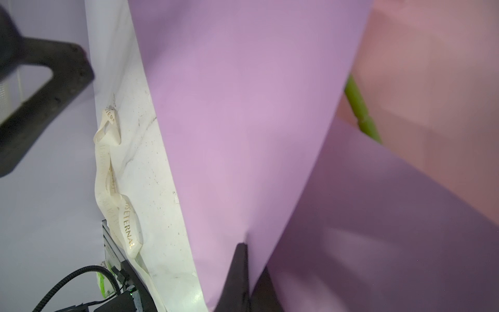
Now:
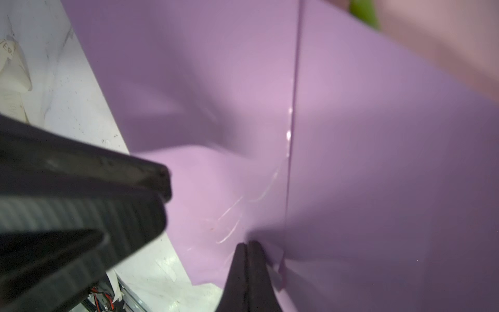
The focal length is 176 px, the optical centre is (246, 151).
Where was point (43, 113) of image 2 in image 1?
[126, 162]
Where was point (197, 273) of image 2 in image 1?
out of view
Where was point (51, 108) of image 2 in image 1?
[134, 160]
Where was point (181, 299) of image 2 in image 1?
out of view
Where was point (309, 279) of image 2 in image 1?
out of view
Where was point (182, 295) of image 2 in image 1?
out of view
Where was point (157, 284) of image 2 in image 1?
out of view
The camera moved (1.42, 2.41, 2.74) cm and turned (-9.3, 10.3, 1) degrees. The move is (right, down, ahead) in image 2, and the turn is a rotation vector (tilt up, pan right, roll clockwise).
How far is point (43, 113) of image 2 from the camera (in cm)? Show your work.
In image 1: (126, 162)
Lens distortion: small
Without the rotation = (126, 162) rotated by (9.3, -10.3, -1) degrees = (72, 135)
Disparity in x = 72 − 43 = 29 px
Pixels from centre = 72 − 246 = -174 px
Depth = (focal length × move right − pixels from centre × move ahead) / disparity = (176 × 1.42 − (-174) × 2.74) / 29 = (249.92 − (-476.76)) / 29 = 726.68 / 29 = 25.1 cm
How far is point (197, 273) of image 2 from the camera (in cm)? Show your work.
In image 1: out of view, so can't triangulate
Estimated depth ≈ 13.0 cm
